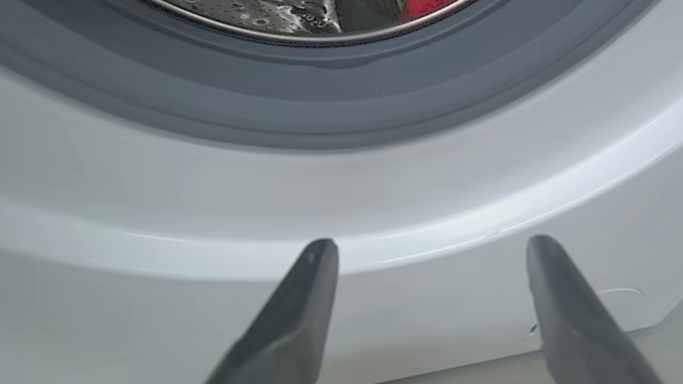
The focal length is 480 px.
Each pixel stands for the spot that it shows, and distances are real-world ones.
**Question:** How much distance lies between the point at column 531, row 24 and the point at column 85, row 196, point to point?
**Answer:** roughly 23.0 centimeters

**Question:** Work out whether the point at column 531, row 24 or the point at column 85, row 196 is the more distant one.
**Answer:** the point at column 85, row 196

**Question:** Which is nearer to us in this shot, the point at column 551, row 129 or the point at column 7, row 363?
**Answer:** the point at column 551, row 129

**Question:** How far off is the point at column 349, row 55 from whoever took this picture?
**Answer:** roughly 28.4 centimeters

